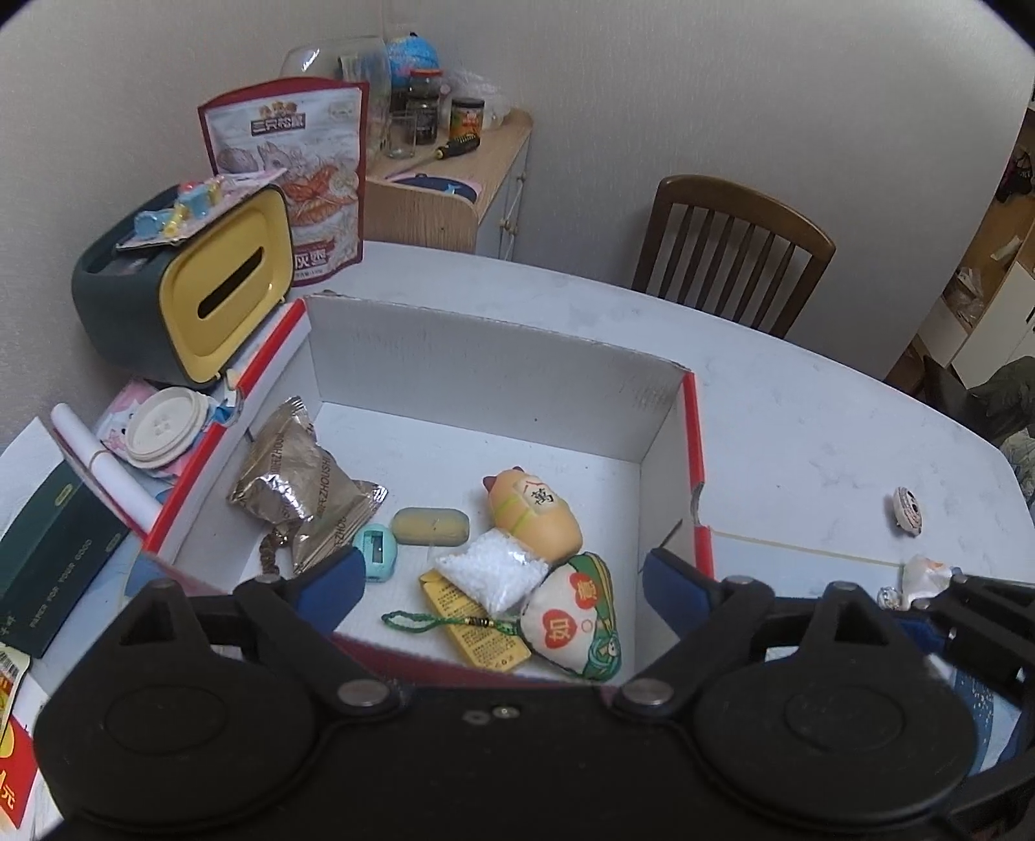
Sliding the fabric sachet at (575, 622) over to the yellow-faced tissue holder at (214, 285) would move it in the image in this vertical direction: up.
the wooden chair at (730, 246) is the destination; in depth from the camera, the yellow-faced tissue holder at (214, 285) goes farther
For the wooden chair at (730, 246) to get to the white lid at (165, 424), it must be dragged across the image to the left.
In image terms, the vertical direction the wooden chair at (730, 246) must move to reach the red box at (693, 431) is down.
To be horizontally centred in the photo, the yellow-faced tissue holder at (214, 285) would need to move right.
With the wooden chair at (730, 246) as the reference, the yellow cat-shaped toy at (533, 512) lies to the left in the picture.
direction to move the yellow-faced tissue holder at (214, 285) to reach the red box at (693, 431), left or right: right
